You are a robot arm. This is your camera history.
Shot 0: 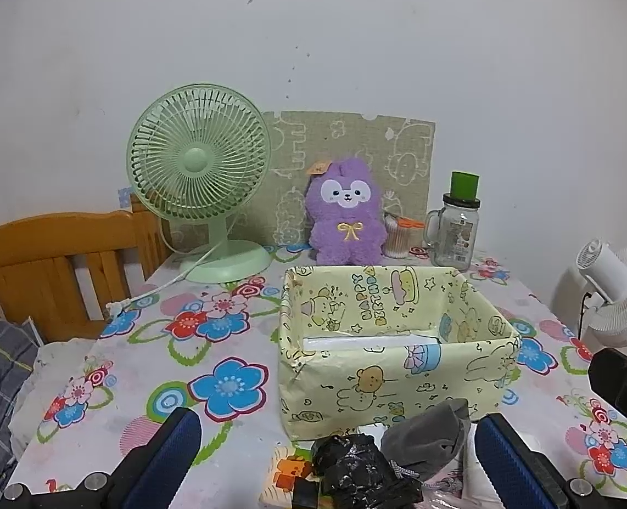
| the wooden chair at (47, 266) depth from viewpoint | 68 cm |
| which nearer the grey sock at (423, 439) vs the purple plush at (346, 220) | The grey sock |
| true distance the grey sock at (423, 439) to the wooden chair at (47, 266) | 92 cm |
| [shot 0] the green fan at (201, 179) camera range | 46 cm |
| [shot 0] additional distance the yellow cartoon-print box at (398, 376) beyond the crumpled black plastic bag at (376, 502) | 7 cm |
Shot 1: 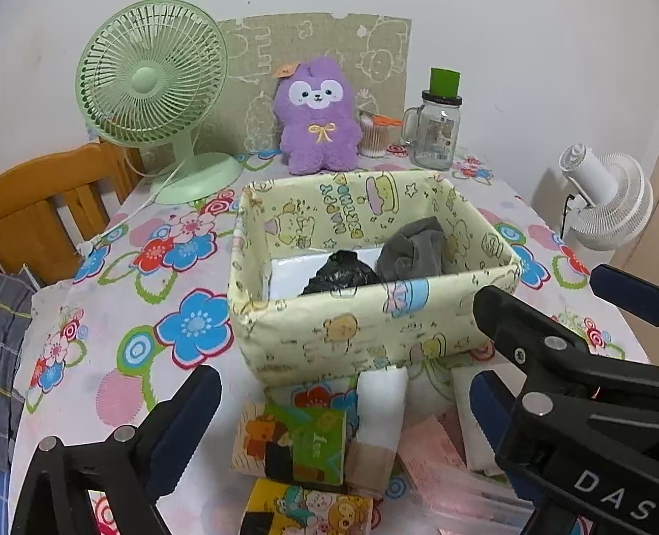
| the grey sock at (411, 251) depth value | 25 cm |
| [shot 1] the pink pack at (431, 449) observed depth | 18 cm |
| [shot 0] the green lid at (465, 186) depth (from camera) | 56 cm |
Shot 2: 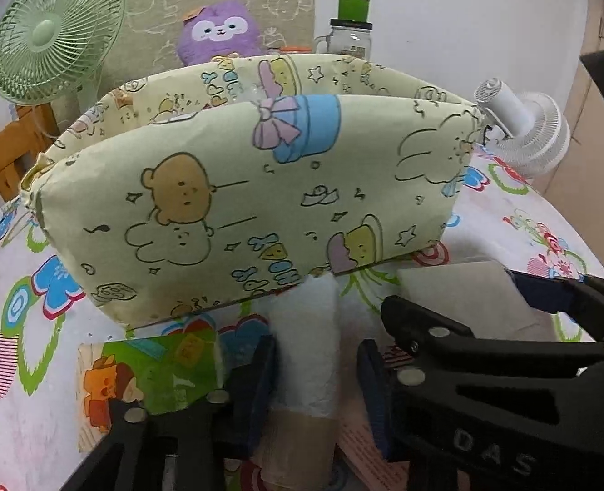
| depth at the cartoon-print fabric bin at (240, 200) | 9 cm |
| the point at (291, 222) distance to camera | 11 cm |
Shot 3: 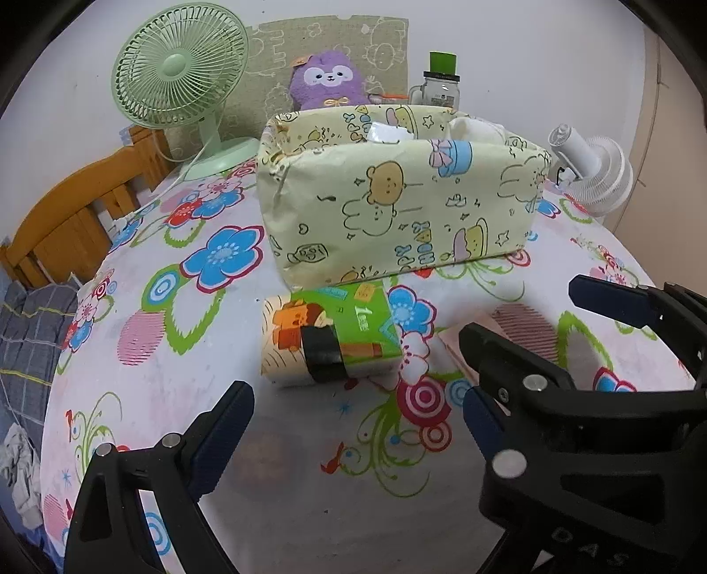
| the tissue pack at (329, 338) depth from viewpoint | 13 cm |
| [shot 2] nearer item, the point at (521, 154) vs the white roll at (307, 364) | The white roll at (307, 364) |
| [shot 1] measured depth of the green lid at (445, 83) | 43 cm |
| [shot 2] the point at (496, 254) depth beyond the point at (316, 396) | 8 cm |
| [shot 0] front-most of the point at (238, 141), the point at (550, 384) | The point at (550, 384) |
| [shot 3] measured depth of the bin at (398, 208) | 14 cm |
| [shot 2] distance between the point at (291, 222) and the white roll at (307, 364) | 5 cm |
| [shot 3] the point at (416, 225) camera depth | 15 cm |
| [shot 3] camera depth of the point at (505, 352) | 8 cm |
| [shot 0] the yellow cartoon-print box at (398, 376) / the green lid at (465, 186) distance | 46 cm |
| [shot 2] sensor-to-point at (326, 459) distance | 8 cm |
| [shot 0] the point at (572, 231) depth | 72 cm |
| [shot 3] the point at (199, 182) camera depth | 35 cm |
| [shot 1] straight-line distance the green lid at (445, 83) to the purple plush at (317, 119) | 22 cm |
